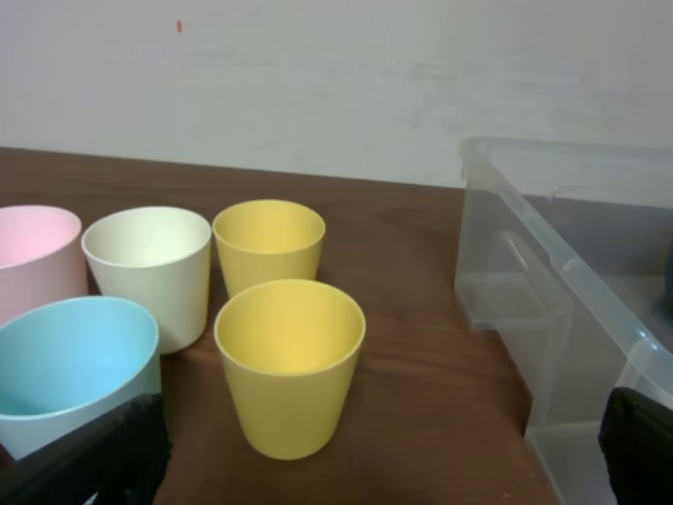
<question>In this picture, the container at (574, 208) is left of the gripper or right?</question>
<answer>Right.</answer>
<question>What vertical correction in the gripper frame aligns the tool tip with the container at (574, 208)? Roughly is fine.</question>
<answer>Down by 71 millimetres.</answer>
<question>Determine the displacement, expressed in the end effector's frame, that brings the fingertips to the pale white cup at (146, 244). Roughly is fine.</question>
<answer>Left by 164 millimetres, down by 65 millimetres, forward by 223 millimetres.</answer>
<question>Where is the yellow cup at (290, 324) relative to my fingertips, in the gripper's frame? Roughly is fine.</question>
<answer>Left by 51 millimetres, down by 86 millimetres, forward by 155 millimetres.</answer>
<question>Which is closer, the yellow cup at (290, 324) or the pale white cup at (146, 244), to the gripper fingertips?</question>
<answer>The yellow cup.</answer>
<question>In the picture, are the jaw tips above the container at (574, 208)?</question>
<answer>No.</answer>
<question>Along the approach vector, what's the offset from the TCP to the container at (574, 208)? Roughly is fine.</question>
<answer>Approximately 315 millimetres.</answer>
